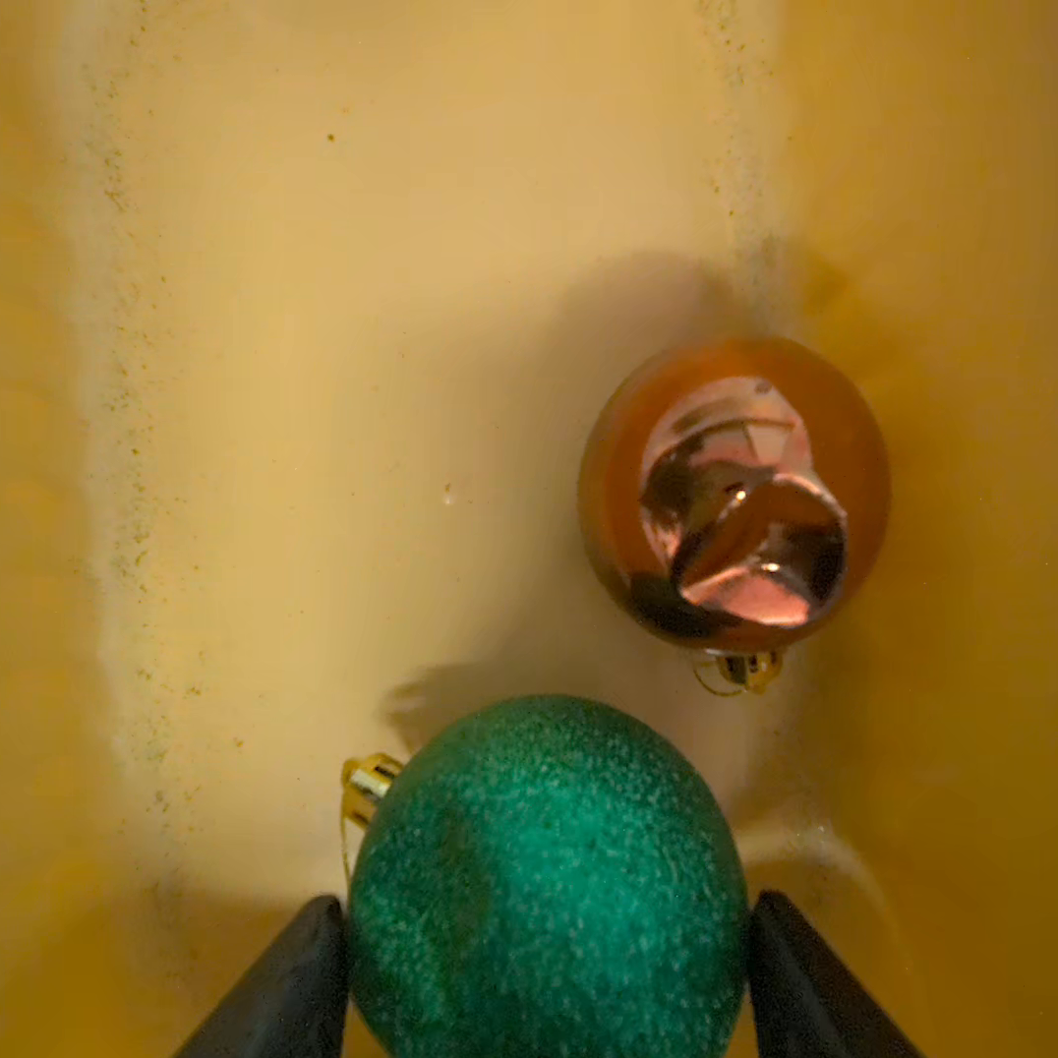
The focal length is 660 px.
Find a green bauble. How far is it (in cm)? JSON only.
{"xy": [551, 874], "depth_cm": 7.6}
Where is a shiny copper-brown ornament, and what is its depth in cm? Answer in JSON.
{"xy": [734, 464], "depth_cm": 8.9}
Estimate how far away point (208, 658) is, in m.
0.129
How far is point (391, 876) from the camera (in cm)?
8.1
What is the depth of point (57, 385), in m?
0.122
